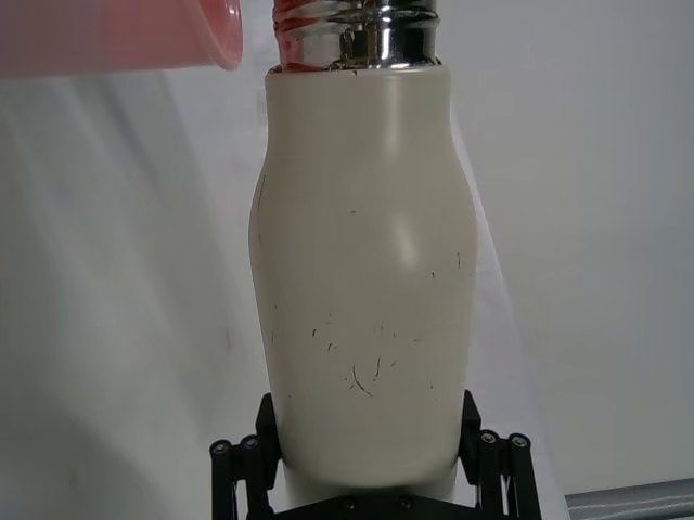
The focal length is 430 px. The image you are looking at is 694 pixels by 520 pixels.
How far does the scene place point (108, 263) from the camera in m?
0.199

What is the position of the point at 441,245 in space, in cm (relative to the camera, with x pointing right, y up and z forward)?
(2.3, 0.6, 11.0)

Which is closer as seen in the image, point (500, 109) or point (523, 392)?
point (523, 392)

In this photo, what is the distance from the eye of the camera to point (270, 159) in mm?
112

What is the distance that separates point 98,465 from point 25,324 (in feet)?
0.210

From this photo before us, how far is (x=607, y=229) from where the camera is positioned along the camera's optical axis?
65.8cm

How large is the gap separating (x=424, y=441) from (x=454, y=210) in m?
0.075

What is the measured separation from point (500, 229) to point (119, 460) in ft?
1.968

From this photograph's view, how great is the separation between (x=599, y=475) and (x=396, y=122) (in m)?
0.772

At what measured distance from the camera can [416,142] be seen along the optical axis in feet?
0.334

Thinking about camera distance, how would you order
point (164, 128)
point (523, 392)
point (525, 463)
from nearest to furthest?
point (525, 463), point (164, 128), point (523, 392)

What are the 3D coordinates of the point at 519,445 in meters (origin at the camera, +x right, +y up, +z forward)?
(0.057, -0.061, 0.143)

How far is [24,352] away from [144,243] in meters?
0.106

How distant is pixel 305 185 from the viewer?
0.105m

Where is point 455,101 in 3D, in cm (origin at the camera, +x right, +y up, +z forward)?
(16.7, 26.5, 68.0)

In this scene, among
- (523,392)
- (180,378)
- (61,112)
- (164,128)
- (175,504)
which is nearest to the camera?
(61,112)

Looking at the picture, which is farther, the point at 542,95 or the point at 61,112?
the point at 542,95

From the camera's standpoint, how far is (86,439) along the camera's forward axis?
0.533 ft

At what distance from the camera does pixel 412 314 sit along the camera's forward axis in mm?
115

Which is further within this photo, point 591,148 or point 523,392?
point 591,148

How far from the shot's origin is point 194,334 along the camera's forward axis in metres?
0.284

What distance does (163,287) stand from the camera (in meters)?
0.251

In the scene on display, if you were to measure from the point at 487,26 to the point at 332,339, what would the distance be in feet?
2.318
